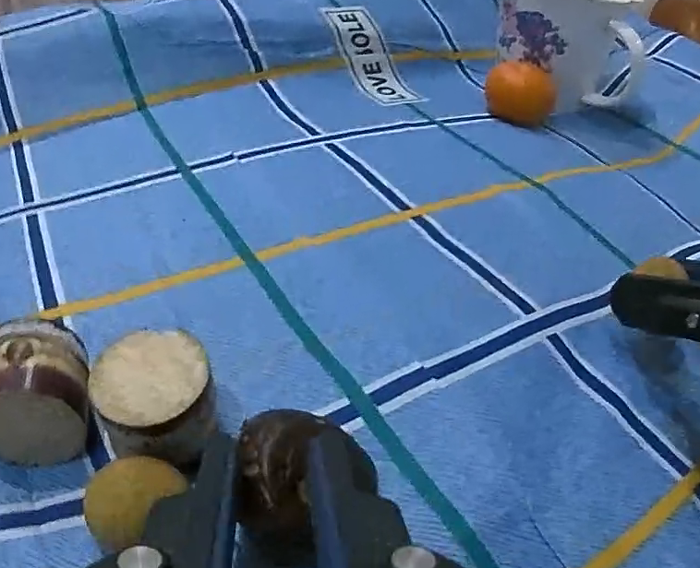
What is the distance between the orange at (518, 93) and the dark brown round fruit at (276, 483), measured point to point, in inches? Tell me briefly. Looks like 11.8 inches.
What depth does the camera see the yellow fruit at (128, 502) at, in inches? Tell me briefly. The camera is 4.6 inches from the yellow fruit at (128, 502).
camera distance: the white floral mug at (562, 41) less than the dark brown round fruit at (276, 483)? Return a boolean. false
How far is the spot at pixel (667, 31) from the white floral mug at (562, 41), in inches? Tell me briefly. Somewhere around 6.6 inches.
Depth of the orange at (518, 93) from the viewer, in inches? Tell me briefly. It's about 13.2 inches away.
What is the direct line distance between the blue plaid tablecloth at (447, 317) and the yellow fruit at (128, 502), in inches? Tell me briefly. 5.0 inches
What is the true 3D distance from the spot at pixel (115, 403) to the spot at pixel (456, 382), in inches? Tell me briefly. I'd say 4.1 inches.
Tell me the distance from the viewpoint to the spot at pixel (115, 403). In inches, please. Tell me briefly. I'd say 5.2 inches.
